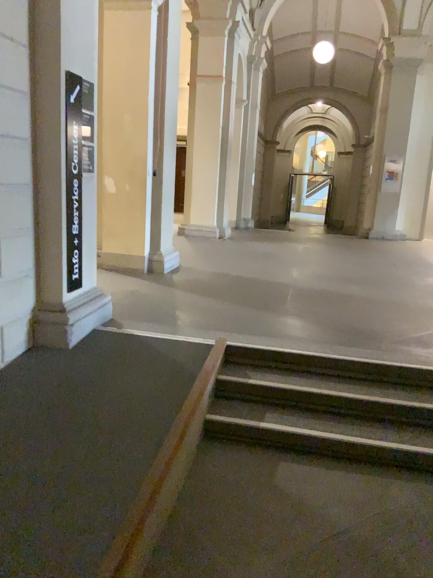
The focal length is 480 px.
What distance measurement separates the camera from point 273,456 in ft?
9.30

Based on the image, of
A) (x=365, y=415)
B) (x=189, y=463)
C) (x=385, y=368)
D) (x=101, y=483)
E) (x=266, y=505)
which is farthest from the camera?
(x=385, y=368)

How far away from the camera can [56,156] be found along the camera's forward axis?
322 cm

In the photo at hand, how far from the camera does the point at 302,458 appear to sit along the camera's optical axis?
2.84 m

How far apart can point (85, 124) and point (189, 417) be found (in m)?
2.17

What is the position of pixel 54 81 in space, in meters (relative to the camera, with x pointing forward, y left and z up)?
(3.13, 1.05, 1.31)

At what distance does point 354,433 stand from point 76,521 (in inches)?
69.3

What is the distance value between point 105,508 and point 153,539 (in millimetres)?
278

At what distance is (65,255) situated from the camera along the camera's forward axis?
3416 millimetres

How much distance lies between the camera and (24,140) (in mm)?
2975

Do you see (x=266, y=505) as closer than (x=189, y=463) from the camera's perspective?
Yes

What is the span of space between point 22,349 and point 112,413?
1.01 meters

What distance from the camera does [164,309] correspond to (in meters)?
4.31

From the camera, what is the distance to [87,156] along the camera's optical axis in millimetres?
3492

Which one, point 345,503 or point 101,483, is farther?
point 345,503

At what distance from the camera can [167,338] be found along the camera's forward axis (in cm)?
359

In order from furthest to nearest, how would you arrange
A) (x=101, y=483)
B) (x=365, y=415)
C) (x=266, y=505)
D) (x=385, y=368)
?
(x=385, y=368), (x=365, y=415), (x=266, y=505), (x=101, y=483)

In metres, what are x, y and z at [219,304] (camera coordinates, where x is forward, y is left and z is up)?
(4.54, -0.03, -0.21)

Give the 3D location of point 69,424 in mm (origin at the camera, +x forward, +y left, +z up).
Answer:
(2465, 748, -728)

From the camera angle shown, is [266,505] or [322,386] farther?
[322,386]

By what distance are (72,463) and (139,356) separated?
1.14 metres

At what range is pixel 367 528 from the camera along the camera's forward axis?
7.56 ft

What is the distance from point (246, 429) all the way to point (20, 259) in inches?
71.1
